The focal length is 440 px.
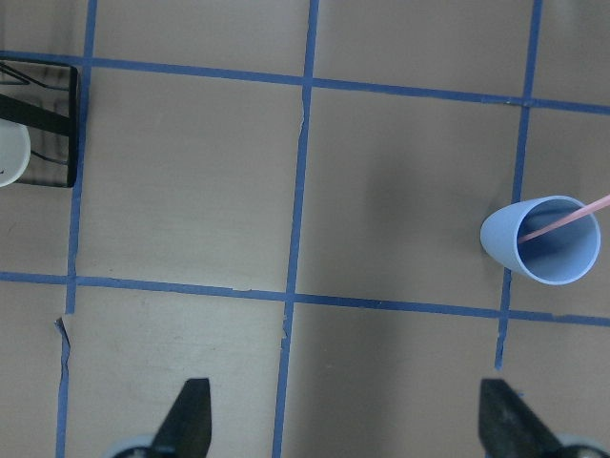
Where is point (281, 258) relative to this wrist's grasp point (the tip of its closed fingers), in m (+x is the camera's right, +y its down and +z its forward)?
(-0.042, -0.025, 0.330)

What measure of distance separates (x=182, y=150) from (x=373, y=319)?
282 millimetres

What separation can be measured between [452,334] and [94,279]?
40.3 cm

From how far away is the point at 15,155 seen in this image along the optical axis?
39.2 centimetres

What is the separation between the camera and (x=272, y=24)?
0.481 metres

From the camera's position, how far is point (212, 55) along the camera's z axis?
481 mm

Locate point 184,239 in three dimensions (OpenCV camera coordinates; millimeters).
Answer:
(-138, 13, 488)

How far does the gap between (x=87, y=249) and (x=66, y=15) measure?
10.05 inches

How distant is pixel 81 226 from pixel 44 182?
0.061 meters

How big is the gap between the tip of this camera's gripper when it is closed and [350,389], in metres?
0.360

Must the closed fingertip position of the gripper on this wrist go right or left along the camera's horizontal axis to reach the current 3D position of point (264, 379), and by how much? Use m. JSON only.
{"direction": "left", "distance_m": 0.062}

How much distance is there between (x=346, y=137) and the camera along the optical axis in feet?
1.597

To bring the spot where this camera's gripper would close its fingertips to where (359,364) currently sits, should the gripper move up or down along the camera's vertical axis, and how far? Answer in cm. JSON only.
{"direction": "down", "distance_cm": 9.5}

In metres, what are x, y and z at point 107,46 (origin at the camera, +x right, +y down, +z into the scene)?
(-0.220, -0.198, 0.478)

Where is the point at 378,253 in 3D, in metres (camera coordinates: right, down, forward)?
(0.078, 0.028, 0.492)

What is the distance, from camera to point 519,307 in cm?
49.7

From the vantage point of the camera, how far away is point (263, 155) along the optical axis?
0.486 metres

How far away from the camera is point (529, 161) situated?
1.610ft

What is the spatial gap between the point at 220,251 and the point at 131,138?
157mm

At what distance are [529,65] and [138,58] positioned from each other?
0.430m

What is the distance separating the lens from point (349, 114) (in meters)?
0.486

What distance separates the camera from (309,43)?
1.582 feet
